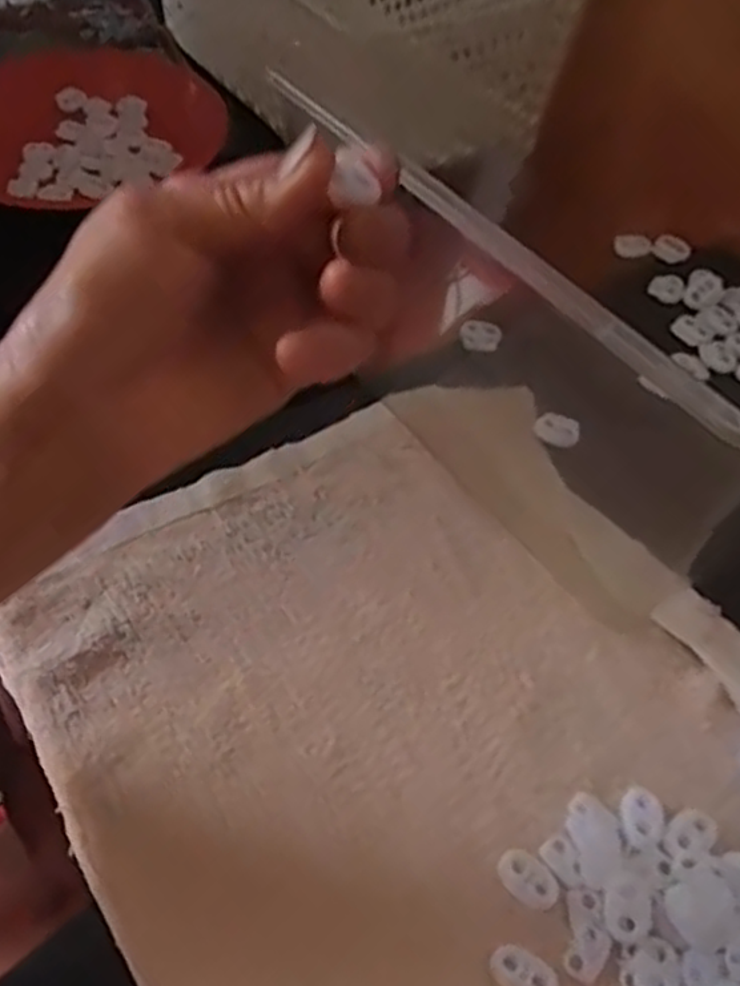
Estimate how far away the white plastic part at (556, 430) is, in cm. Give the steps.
Edge pixels: (533, 429), (580, 429)
True size: about 2.4 cm
Size in pixels = 580 - 533 = 47 px
Focal length: about 890 px
Depth = focal length * true size / size in pixels = 890 * 2.4 / 47 = 45.4 cm
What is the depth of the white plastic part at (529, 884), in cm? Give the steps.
Edge pixels: (504, 853), (554, 906)
True size: about 2.6 cm
Size in pixels = sqrt((554 - 504)^2 + (906 - 853)^2) = 73 px
Depth = focal length * true size / size in pixels = 890 * 2.6 / 73 = 31.7 cm
